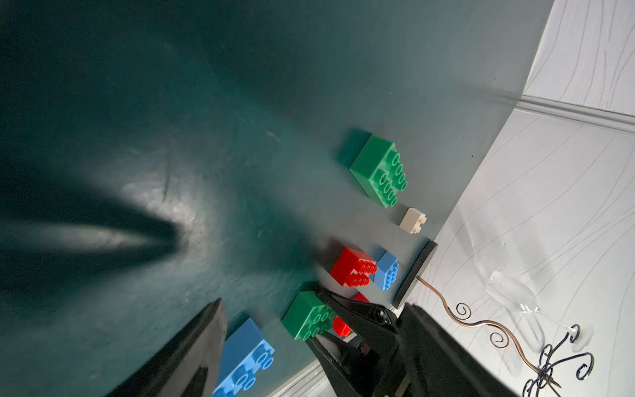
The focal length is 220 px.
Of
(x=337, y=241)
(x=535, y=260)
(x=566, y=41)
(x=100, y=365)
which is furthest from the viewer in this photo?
(x=535, y=260)

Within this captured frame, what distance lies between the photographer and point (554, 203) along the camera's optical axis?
0.605 m

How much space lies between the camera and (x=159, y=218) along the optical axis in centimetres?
8.5

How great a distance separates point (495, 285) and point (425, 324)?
0.663 meters

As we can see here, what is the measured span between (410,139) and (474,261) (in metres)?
0.647

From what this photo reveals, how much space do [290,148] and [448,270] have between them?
77.6cm

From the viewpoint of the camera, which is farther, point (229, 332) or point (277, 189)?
point (229, 332)

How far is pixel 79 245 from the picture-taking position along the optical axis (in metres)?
0.071

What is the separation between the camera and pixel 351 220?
0.207m

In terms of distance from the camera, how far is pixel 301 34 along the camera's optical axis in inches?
3.62

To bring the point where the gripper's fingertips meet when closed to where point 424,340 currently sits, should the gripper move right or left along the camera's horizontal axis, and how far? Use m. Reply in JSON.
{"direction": "right", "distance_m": 0.037}

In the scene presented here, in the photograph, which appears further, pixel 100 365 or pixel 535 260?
pixel 535 260

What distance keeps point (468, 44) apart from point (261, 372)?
0.361m

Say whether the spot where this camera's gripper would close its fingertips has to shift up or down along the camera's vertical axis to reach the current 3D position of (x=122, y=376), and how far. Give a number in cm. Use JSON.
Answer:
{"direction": "down", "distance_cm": 3.2}

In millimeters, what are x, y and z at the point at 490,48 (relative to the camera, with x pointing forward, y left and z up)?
(266, -211, 163)

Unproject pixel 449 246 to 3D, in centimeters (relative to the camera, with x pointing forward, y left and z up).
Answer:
(71.4, -43.3, -16.0)

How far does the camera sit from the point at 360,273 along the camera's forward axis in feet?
0.735

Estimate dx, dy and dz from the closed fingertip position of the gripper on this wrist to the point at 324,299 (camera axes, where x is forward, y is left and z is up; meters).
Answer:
(0.117, -0.009, -0.045)

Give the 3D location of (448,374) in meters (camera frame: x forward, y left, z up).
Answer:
(0.063, -0.038, -0.049)

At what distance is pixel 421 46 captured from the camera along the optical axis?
0.524 ft

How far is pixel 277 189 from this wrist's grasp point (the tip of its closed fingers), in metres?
0.063

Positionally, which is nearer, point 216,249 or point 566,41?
point 216,249

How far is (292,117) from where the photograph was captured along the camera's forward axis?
0.108m

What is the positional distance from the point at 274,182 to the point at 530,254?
80.8cm

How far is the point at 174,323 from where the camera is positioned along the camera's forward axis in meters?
0.114

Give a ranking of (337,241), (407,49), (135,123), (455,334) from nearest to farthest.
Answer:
(135,123)
(407,49)
(337,241)
(455,334)

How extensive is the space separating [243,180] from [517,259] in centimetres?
81.7
